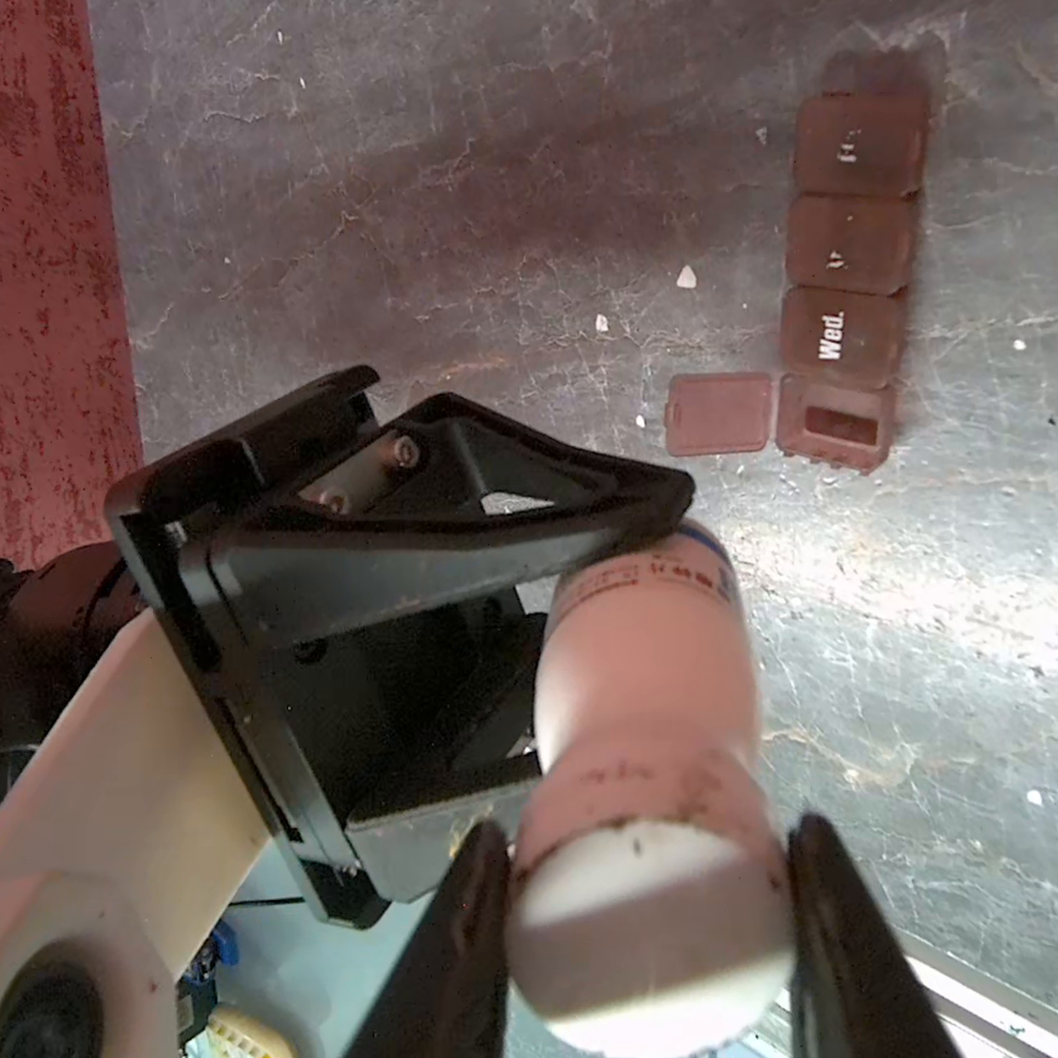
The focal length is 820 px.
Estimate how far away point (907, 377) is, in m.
0.286
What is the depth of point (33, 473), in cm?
65.4
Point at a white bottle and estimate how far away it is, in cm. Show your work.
Position in the image: (652, 921)
Opposite edges: (526, 809), (754, 782)
Size in pixels = sqrt((754 - 526)^2 + (809 - 782)^2) = 230 px
True size ≈ 2.5 cm
Distance = focal length * true size / size in pixels = 820 * 2.5 / 230 = 8.9 cm
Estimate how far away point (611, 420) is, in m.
0.367
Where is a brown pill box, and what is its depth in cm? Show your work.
Position in the image: (847, 232)
Opposite edges: (787, 240), (913, 248)
Size in pixels = sqrt((913 - 787)^2 + (248 - 240)^2) = 126 px
True size ≈ 4.1 cm
Distance = focal length * true size / size in pixels = 820 * 4.1 / 126 = 26.7 cm
